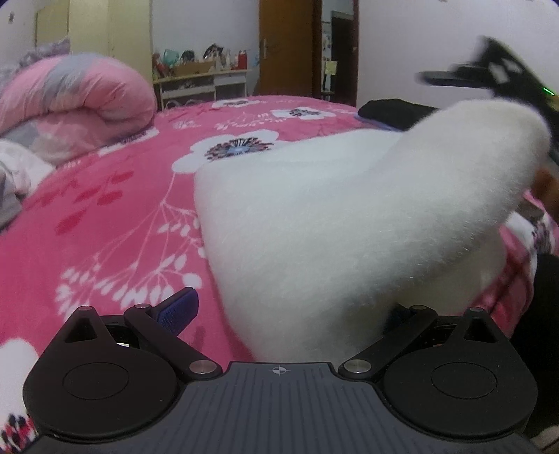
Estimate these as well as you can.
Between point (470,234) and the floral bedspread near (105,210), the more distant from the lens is the floral bedspread near (105,210).
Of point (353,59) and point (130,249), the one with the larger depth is point (353,59).
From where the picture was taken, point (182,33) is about 1769 millimeters away.
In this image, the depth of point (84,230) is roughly 264 millimeters.
